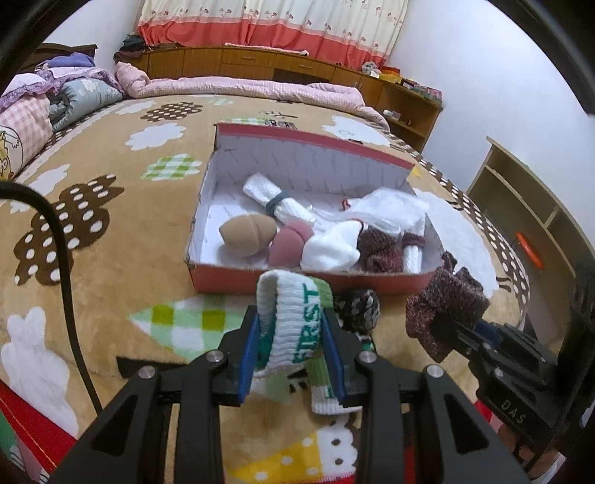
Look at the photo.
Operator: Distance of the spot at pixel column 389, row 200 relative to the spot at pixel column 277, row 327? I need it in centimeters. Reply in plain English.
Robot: The spot at pixel column 389, row 200 lies at a distance from the spot at pixel column 277, row 327 of about 24.0 centimeters.
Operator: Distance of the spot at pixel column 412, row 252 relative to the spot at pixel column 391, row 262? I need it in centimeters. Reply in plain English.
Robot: The spot at pixel column 412, row 252 lies at a distance from the spot at pixel column 391, row 262 of about 6.7 centimeters.
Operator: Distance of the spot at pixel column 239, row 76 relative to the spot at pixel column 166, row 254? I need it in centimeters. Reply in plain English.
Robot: The spot at pixel column 239, row 76 lies at a distance from the spot at pixel column 166, row 254 of about 228.7 centimeters.
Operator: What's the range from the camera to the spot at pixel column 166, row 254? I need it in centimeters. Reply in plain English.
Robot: From the viewpoint of this photo, the spot at pixel column 166, row 254 is 20.9 centimeters away.
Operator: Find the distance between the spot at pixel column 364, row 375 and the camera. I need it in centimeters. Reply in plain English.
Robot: Relative to the camera, the spot at pixel column 364, row 375 sits at a depth of 7.0 centimeters.
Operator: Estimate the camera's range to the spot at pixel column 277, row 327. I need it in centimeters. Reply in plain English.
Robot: From the viewpoint of this photo, the spot at pixel column 277, row 327 is 9.7 centimeters away.
